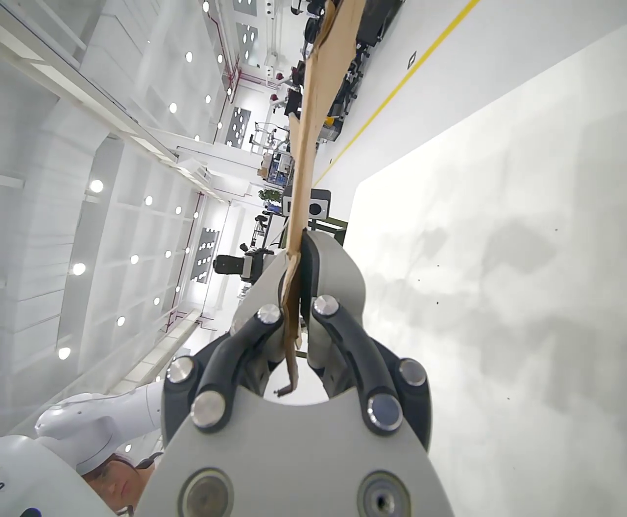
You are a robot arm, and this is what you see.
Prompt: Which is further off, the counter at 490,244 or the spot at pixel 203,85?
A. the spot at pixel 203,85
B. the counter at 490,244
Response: A

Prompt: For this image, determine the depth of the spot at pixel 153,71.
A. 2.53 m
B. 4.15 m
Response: B

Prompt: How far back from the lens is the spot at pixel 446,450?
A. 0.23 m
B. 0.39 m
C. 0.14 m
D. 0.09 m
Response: A

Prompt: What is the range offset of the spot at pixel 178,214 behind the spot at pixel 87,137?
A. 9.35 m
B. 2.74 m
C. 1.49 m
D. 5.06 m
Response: B

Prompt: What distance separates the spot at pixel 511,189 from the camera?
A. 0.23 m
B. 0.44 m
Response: A

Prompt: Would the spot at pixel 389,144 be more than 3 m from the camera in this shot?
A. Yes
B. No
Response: B

